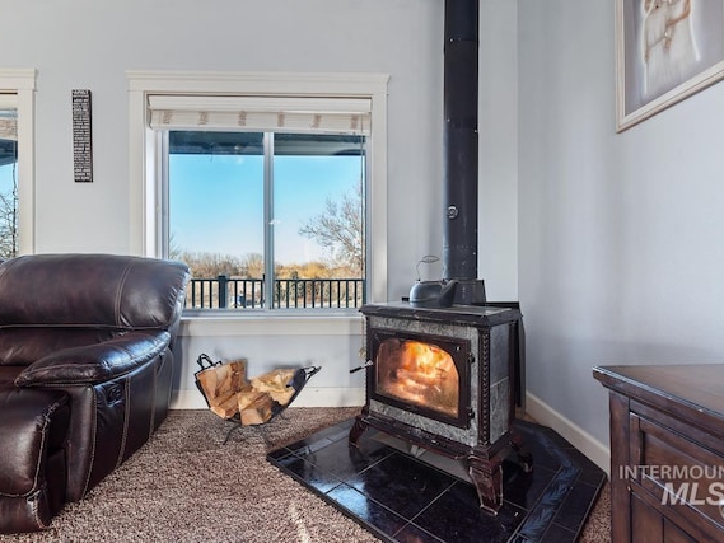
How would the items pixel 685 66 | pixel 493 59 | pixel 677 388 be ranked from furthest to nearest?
pixel 493 59, pixel 685 66, pixel 677 388

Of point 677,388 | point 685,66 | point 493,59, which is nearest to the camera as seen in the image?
point 677,388

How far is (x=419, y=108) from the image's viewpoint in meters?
2.35

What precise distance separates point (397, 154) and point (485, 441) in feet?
5.95

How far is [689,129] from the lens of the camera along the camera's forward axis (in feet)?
3.82

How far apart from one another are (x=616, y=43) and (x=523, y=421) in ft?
6.46

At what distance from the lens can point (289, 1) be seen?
2.33 metres

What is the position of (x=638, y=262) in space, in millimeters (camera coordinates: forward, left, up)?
(1383, -1139, 37)

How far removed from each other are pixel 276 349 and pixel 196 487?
95 centimetres

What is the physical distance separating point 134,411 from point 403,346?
1282 millimetres

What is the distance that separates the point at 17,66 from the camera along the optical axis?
2.30 metres

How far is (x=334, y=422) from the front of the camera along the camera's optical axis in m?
2.08

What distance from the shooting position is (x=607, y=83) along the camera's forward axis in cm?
155

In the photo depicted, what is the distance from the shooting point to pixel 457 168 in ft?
6.06

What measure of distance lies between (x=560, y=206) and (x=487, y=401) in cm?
120

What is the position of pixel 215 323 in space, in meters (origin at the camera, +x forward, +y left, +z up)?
(2.30, 0.97, -0.35)

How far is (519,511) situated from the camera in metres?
1.27

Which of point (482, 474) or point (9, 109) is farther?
point (9, 109)

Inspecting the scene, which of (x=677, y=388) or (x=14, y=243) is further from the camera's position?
(x=14, y=243)

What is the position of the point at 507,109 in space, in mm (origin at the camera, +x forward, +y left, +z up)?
(2322, -998, 1109)

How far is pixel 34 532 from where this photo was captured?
1247 mm

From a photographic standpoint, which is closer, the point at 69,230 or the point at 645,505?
the point at 645,505

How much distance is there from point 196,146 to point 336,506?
8.06 feet
